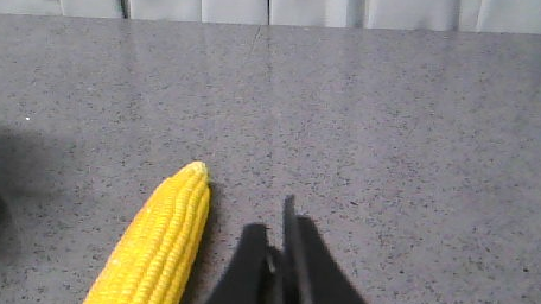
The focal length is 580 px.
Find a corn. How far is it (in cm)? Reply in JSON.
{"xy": [144, 273], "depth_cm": 33.6}
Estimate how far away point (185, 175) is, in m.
0.430
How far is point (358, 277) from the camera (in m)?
0.390
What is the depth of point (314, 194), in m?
0.467
